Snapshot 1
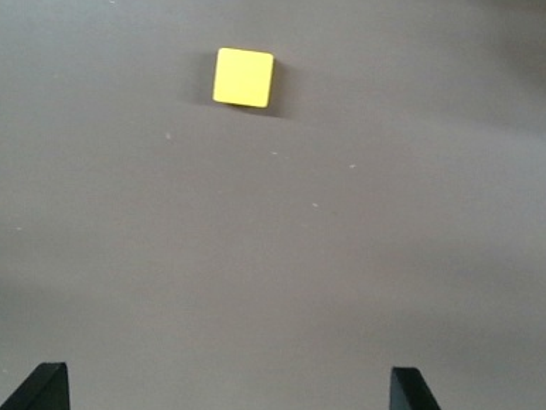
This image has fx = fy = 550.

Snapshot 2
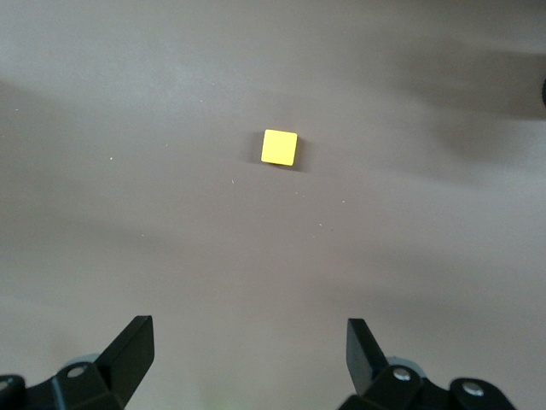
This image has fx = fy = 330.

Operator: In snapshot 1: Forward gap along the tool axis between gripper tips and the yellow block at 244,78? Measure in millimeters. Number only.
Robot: 363
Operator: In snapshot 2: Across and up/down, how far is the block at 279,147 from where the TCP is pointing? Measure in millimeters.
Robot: 21 to the right; 110 up
